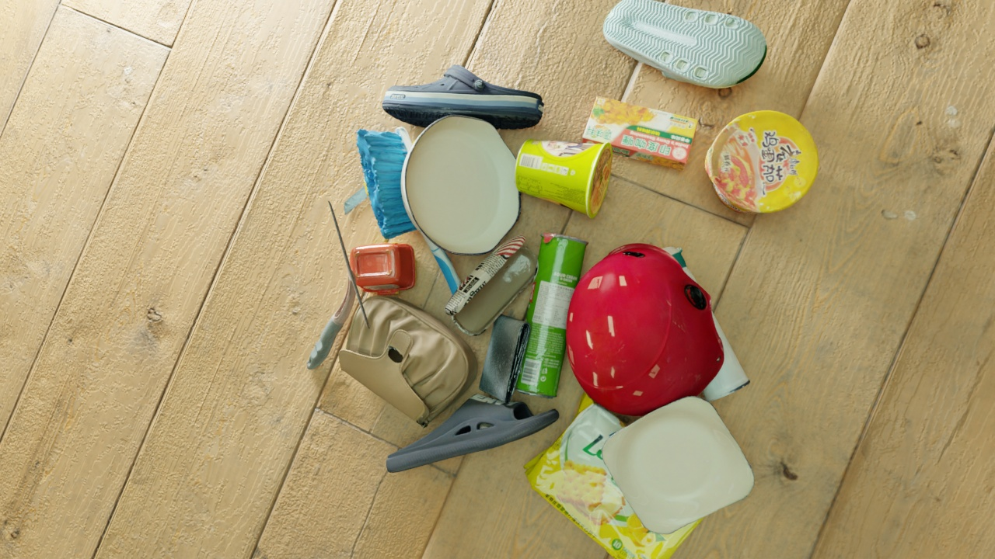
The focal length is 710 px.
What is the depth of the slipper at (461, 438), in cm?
104.3
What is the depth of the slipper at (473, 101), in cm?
108.0
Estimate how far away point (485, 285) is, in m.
1.01
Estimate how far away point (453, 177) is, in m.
1.02
